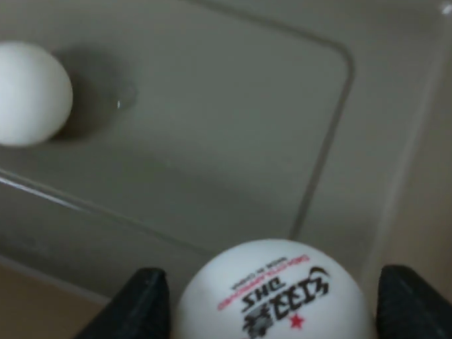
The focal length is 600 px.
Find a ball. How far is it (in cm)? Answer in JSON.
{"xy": [272, 323], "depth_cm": 10.0}
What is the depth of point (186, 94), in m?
0.249
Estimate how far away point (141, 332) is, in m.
0.094
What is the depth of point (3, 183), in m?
0.247
